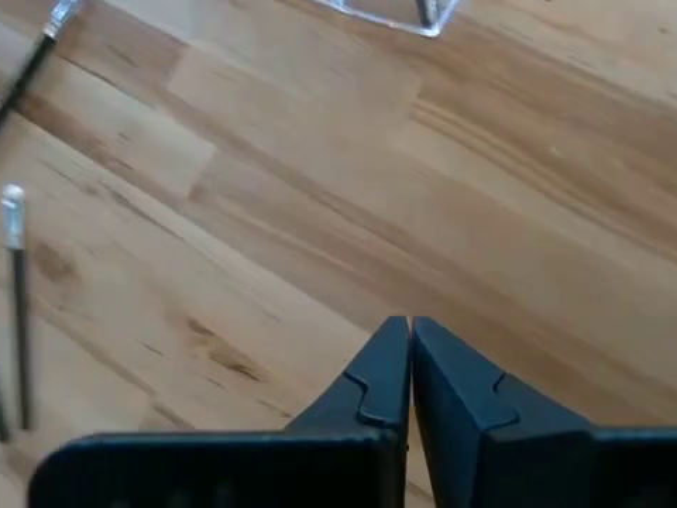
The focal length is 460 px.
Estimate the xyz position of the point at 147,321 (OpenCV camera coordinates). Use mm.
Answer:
(-106, 38, 265)

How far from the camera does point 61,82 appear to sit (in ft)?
0.977

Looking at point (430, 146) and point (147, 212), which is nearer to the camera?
point (430, 146)

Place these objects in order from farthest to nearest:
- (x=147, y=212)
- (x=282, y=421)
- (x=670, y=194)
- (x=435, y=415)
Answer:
(x=147, y=212)
(x=282, y=421)
(x=670, y=194)
(x=435, y=415)

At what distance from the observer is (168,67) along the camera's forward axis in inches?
10.95

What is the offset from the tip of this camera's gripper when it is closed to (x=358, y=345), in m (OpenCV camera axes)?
(-0.008, 0.027, 0.124)

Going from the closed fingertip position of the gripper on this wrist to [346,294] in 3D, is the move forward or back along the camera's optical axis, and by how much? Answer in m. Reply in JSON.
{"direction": "forward", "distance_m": 0.128}

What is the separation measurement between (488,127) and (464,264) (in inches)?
2.75

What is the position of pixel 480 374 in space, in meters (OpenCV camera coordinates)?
(0.023, 0.020, 0.073)

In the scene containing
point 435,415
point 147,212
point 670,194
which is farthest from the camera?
point 147,212

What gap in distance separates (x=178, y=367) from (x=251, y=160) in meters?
0.121

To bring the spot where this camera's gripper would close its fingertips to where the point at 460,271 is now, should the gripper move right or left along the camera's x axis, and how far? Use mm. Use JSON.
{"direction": "right", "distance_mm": 41}

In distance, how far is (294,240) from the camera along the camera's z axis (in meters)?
0.247

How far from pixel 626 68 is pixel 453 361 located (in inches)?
8.16

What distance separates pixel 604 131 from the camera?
21.0 centimetres

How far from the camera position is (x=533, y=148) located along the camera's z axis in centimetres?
21.8

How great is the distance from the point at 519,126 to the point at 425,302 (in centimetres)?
9.9

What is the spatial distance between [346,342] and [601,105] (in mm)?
171

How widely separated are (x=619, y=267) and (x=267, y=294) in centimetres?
17.4

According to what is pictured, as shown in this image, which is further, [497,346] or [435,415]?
[497,346]

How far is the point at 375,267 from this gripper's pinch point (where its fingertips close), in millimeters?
126

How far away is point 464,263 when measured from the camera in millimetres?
222

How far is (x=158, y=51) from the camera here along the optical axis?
0.281 m

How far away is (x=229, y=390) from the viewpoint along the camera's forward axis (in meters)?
0.248

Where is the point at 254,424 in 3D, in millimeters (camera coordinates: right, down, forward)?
(-43, 89, 242)

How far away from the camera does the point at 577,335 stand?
205 mm

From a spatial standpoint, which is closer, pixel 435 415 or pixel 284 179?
pixel 435 415
